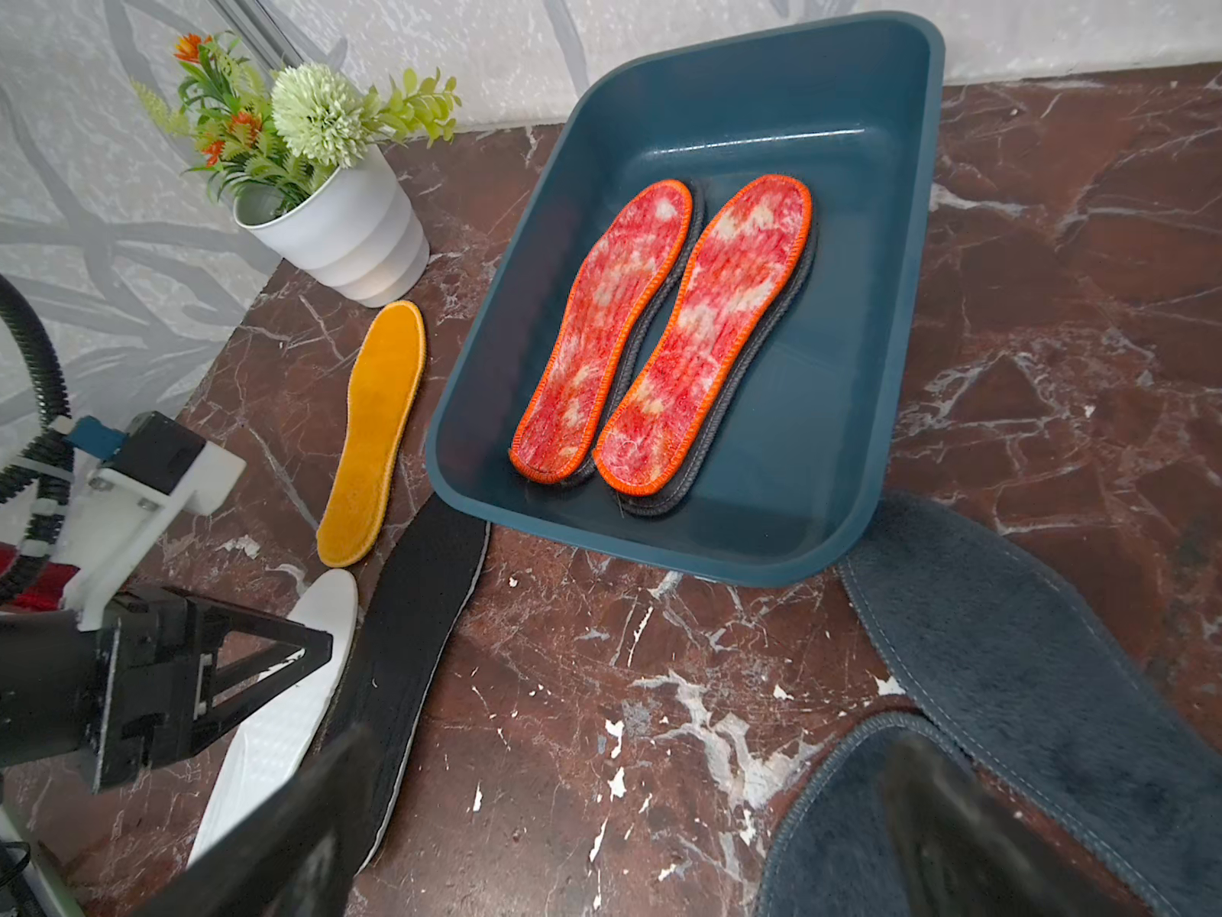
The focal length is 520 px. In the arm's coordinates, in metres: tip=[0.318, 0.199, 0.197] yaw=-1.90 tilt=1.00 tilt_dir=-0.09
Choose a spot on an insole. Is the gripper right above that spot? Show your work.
Insole: pixel (392, 351)
Where the gripper would land: (758, 762)
Gap right in the image ≈ -0.284 m
Gap up in the image ≈ 0.299 m
Image right, in the arm's axes = (cos(yaw), sin(yaw)) = (cos(-1.90), sin(-1.90)) = (-0.323, -0.946)
Image up, in the arm's axes = (-sin(yaw), cos(yaw)) = (0.946, -0.323)
Move = gap right * image right + gap up * image up = -0.284 * (-0.323, -0.946) + 0.299 * (0.946, -0.323) = (0.375, 0.172) m
Goal = tip + move = (0.318, 0.199) + (0.375, 0.172) = (0.693, 0.371) m
Length of the move = sqrt(0.375^2 + 0.172^2) = 0.413 m
Lined up (within 0.02 m)? 0.413 >= 0.02, so no
